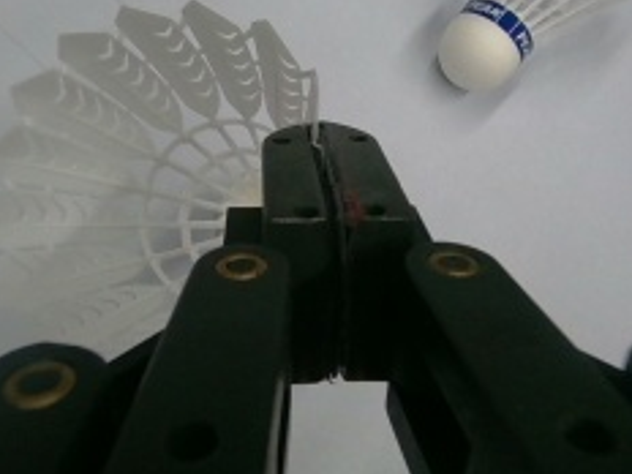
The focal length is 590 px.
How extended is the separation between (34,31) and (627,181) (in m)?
0.20

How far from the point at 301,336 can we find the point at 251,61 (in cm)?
10.2

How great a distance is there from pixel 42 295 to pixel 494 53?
149 mm

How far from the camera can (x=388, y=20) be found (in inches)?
7.81

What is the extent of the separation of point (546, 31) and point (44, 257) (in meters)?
0.16

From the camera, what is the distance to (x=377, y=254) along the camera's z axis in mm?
89

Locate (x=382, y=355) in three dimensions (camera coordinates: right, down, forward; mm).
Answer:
(10, 18, 91)

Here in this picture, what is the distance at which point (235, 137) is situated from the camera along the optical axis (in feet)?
0.56

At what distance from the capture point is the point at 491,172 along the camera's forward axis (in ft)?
0.66

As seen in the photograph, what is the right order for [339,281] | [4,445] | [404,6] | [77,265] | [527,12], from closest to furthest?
1. [4,445]
2. [339,281]
3. [77,265]
4. [527,12]
5. [404,6]

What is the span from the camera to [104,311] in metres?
0.16

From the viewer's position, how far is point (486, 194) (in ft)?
0.66

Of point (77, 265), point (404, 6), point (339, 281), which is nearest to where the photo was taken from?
point (339, 281)

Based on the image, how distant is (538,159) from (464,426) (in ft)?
0.53

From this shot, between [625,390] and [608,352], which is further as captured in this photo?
[608,352]

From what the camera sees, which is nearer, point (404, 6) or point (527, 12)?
point (527, 12)

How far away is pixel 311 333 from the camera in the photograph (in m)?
0.09

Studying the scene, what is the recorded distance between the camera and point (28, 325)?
0.15 metres

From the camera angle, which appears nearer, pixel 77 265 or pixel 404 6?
pixel 77 265

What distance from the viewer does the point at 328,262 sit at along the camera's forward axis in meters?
0.09

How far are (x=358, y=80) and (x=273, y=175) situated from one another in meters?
0.10

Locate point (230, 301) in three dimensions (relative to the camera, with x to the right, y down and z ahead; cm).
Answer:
(-1.1, 0.8, 7.3)

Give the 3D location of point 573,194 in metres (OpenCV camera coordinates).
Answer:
(0.090, -0.015, 0.211)
